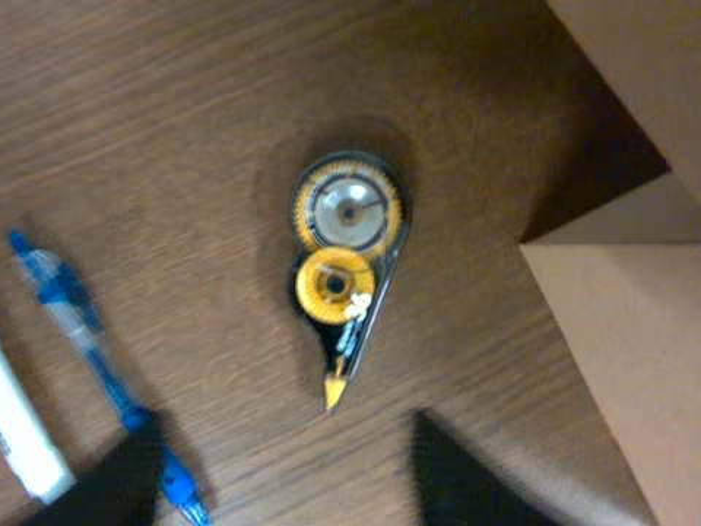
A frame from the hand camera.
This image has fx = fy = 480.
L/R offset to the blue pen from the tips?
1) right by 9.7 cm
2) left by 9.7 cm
2
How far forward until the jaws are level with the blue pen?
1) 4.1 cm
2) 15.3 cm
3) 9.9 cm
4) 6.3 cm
3
